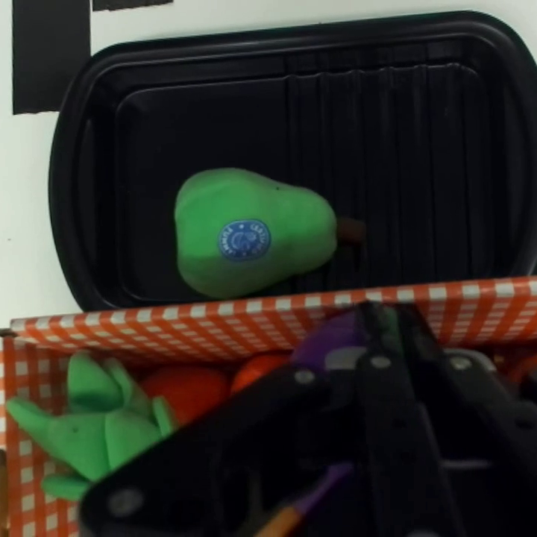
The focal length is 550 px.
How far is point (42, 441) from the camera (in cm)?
21.4
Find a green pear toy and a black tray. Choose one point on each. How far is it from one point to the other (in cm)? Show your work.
Green pear toy: at (252, 227), depth: about 24.1 cm
Black tray: at (414, 187), depth: about 29.1 cm
Offset across the image: about 8.7 cm
Depth offset = 29.1 - 24.1 = 5.0 cm
Straight-line distance = sqrt(offset across the image^2 + depth offset^2) = sqrt(8.7^2 + 5.0^2) = 10.0 cm
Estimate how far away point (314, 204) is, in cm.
25.8
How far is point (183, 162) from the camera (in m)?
0.311
